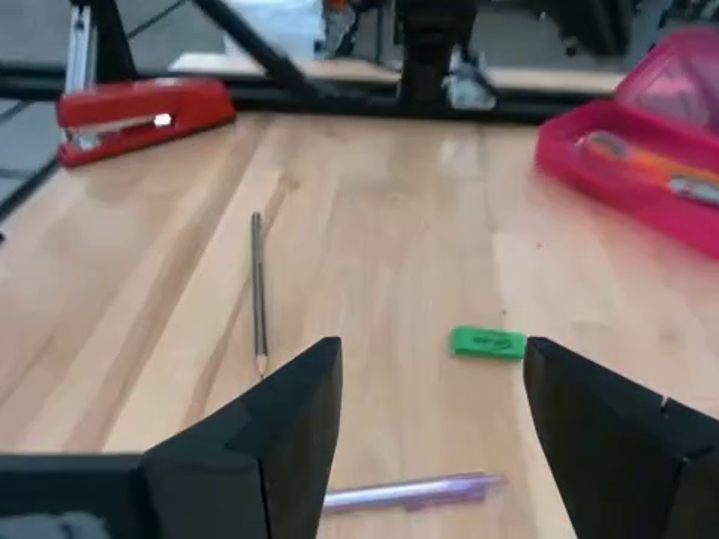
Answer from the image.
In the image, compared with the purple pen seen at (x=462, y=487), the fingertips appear higher.
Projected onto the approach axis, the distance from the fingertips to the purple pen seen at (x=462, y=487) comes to 9.9 cm.
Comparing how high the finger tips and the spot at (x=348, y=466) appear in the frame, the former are higher.
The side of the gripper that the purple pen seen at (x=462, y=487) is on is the right.
